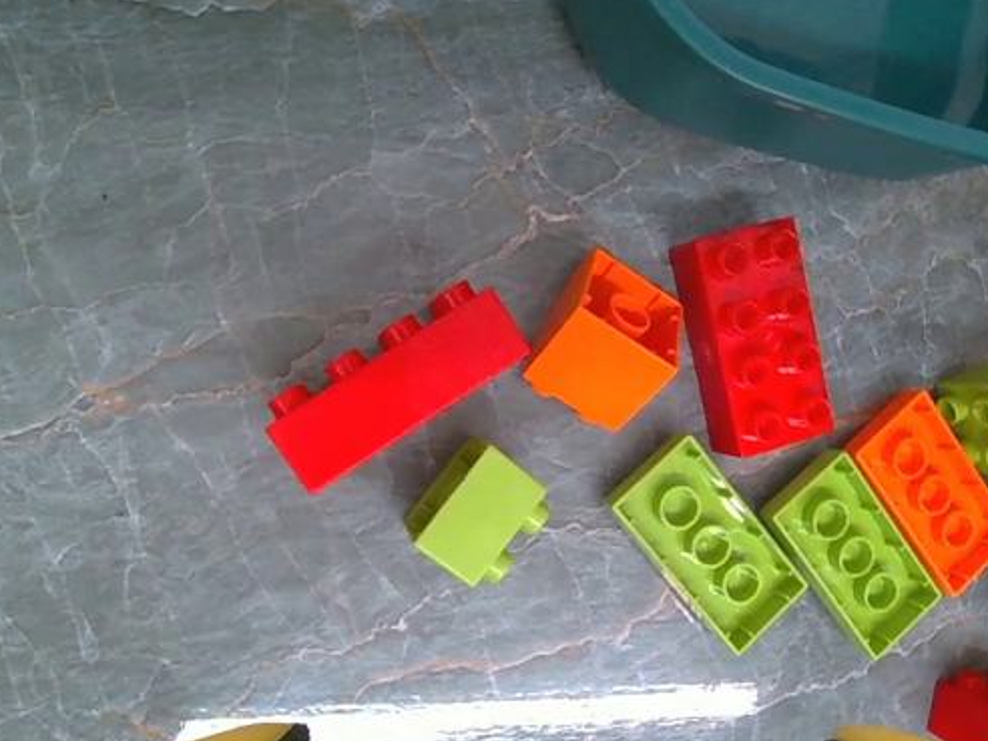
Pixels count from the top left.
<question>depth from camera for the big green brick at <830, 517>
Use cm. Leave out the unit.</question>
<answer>25.0</answer>
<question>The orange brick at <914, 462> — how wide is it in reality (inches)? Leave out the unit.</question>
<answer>1.2</answer>
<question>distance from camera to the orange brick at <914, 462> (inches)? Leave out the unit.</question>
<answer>10.0</answer>
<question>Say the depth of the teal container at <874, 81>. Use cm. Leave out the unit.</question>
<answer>24.2</answer>
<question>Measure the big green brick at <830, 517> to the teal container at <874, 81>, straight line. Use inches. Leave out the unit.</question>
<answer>5.3</answer>
